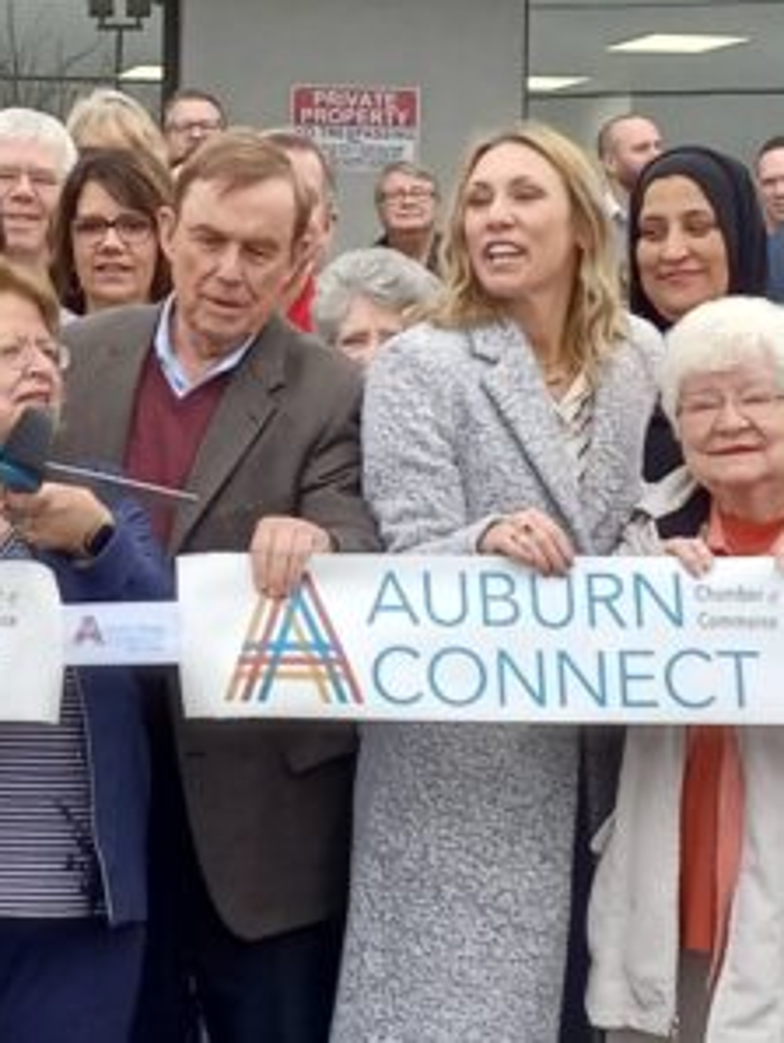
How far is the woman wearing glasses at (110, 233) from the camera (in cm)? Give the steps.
Edges: (110, 147), (110, 309)
Physical span ~ 35.0 cm
Apparent span = 309 - 147 = 162 px
Focal length ~ 2780 px
Depth = focal length * physical span / apparent span = 2780 * 35.0 / 162 = 600.6 cm
